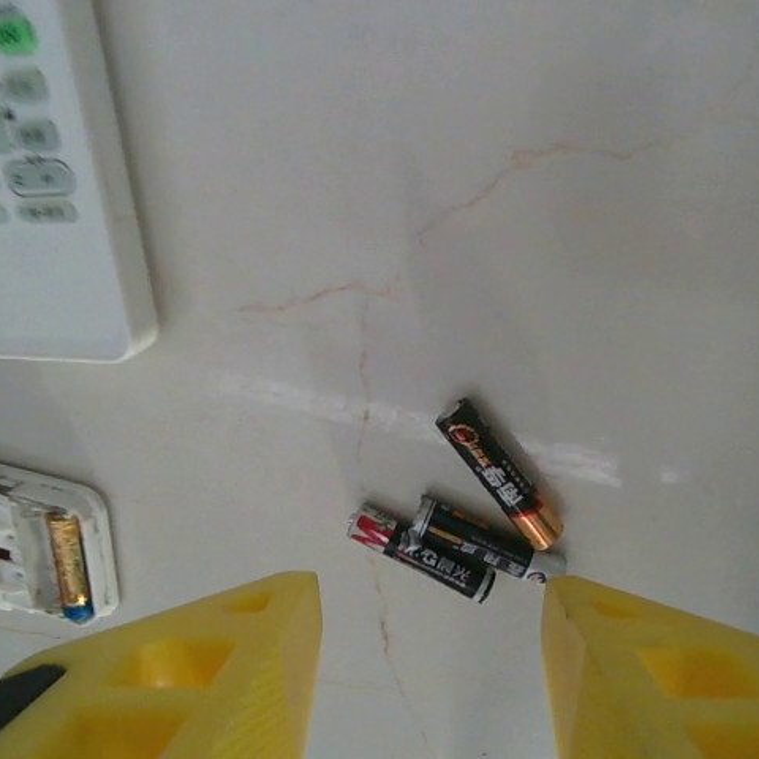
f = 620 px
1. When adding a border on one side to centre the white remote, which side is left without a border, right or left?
right
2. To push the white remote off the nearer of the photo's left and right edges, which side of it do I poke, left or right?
right
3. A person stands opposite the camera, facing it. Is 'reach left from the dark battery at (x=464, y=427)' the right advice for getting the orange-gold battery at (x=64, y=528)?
no
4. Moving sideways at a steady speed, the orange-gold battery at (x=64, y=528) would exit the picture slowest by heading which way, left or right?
right
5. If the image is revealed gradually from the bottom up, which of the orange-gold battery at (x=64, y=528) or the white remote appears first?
the orange-gold battery
